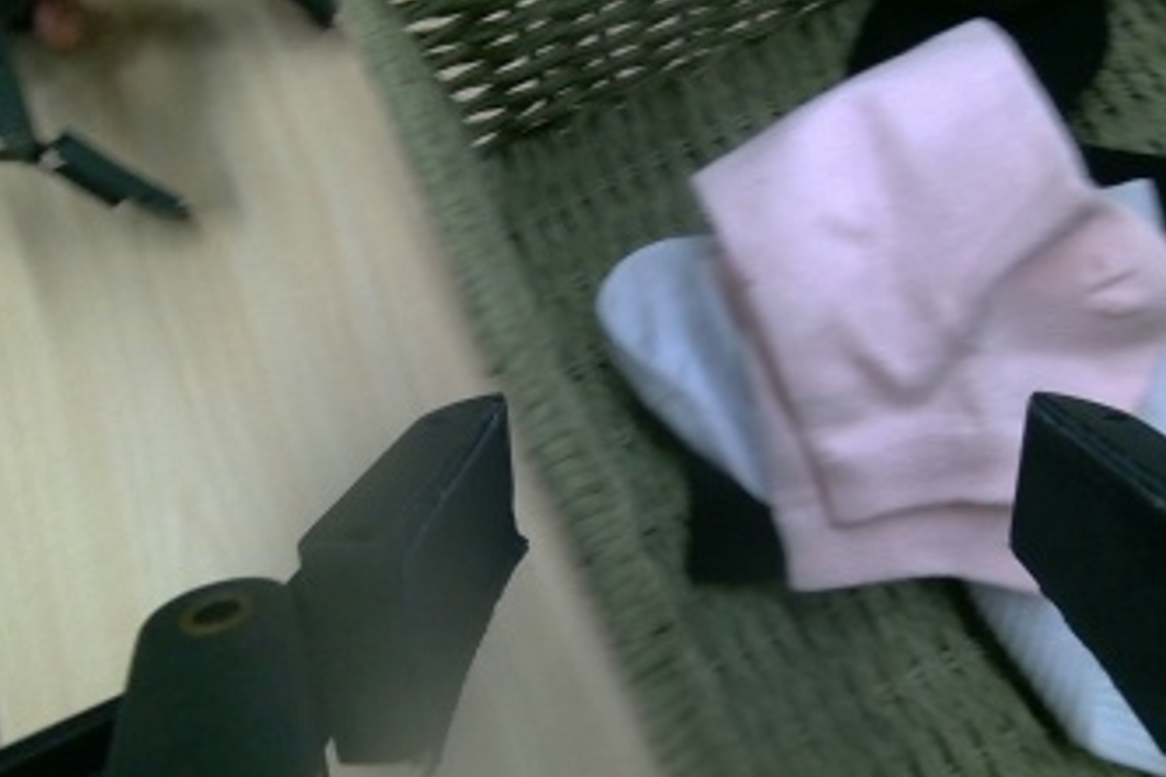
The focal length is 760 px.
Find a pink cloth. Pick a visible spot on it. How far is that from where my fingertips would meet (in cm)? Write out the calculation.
Where the fingertips would meet: at (755, 439), depth ≈ 11.2 cm
Pink cloth: at (950, 285), depth ≈ 17.1 cm
Forward = object depth − fingertip depth = 17.1 − 11.2 = 5.9 cm
Right of the fingertips ≈ 4.9 cm
Down from the fingertips ≈ -3.1 cm
Total distance = √(forward² + right² + down²) = √(5.9² + 4.9² + (-3.1)²) = 8.3 cm
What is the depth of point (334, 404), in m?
0.251
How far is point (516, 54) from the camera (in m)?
0.229
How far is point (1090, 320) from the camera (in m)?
0.175
